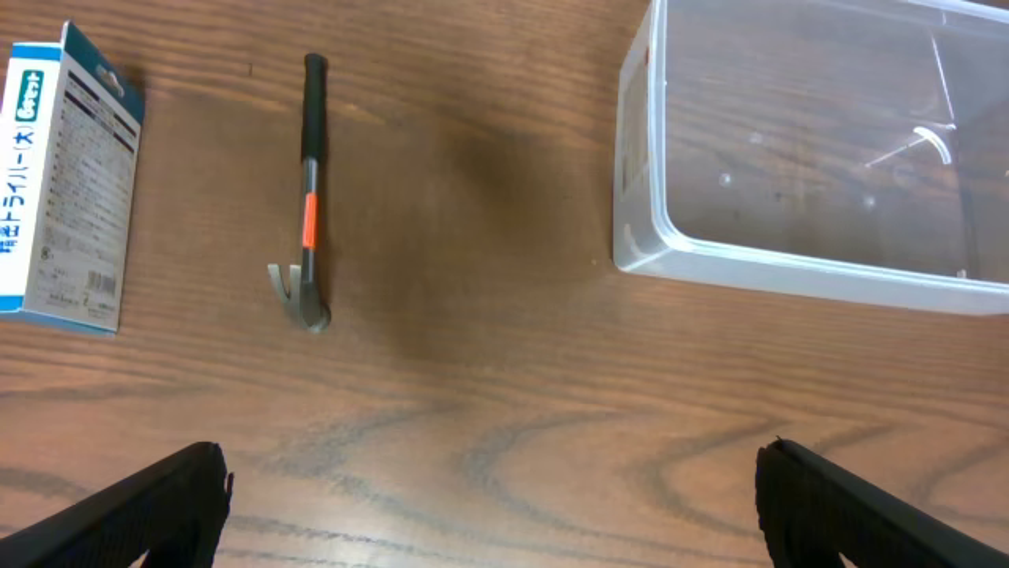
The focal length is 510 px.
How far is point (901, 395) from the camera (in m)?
0.364
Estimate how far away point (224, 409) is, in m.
0.292
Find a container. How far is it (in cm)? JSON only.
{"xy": [811, 182], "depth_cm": 38.7}
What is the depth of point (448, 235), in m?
0.337
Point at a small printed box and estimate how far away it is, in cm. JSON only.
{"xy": [71, 119], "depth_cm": 25.4}
